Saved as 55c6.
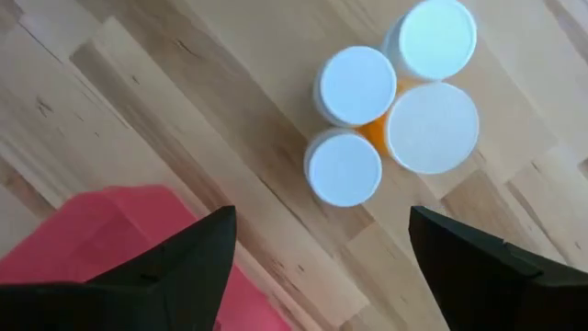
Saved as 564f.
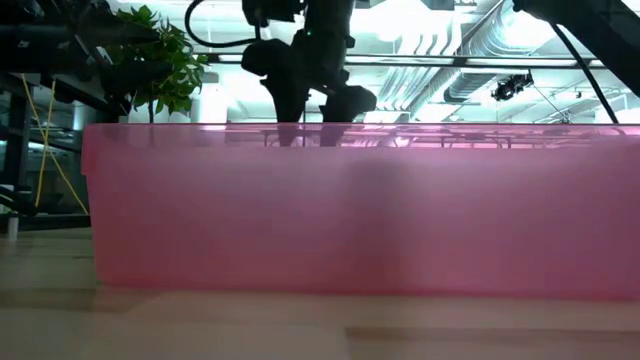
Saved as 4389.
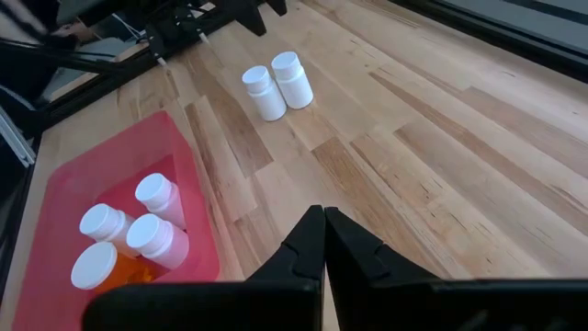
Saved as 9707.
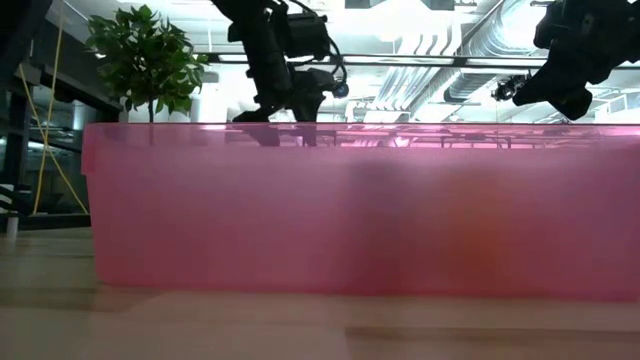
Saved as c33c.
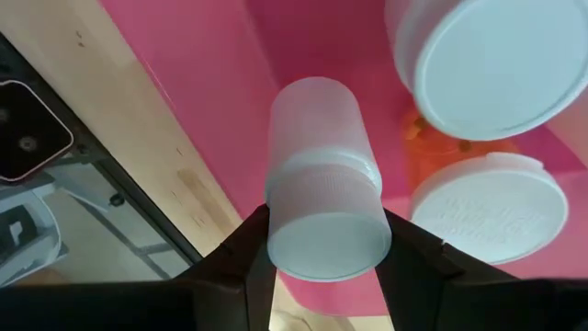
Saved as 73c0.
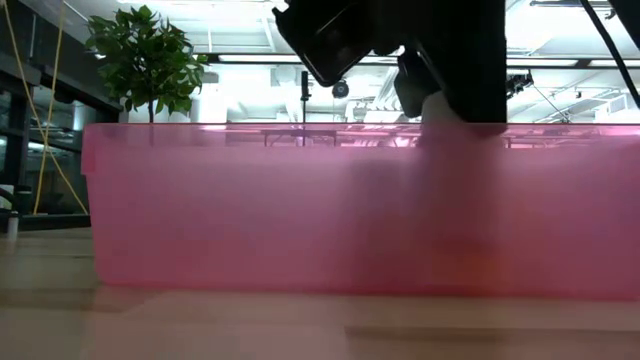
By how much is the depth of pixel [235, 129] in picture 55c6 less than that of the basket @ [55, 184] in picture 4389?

0.187 metres.

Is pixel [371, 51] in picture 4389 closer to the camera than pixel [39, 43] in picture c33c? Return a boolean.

False

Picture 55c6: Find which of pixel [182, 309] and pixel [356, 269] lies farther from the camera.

Pixel [356, 269].

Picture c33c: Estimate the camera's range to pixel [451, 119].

Around 0.069 metres.

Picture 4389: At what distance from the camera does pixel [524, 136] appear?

Around 0.293 metres.

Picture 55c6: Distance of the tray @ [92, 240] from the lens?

Around 0.223 metres.

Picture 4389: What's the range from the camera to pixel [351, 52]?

Around 0.466 metres.

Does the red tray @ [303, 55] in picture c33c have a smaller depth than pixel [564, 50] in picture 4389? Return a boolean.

True

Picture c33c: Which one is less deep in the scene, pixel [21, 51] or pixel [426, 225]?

Pixel [426, 225].

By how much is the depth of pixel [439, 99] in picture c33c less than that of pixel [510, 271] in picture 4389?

0.165 metres.

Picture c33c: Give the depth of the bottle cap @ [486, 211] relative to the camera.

Around 0.091 metres.

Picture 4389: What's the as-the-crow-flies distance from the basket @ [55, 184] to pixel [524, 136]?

Around 0.568 metres.

